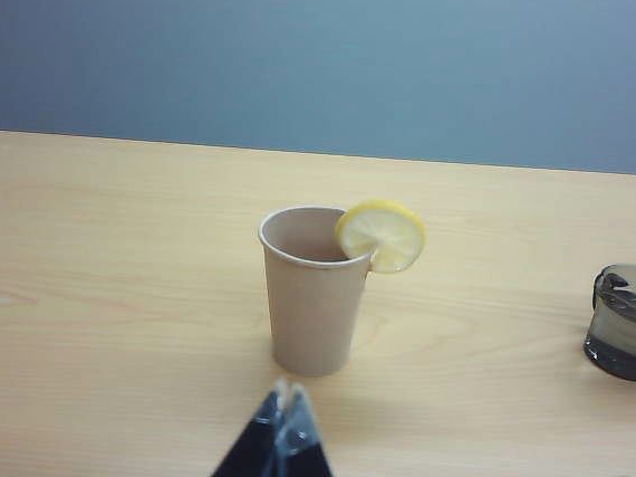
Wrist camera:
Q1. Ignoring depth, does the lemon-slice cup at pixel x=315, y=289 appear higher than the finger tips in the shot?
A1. yes

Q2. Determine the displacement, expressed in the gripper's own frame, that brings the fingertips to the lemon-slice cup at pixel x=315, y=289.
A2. left 0.1 in, down 4.1 in, forward 6.7 in

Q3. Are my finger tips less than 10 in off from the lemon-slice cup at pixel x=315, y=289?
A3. yes

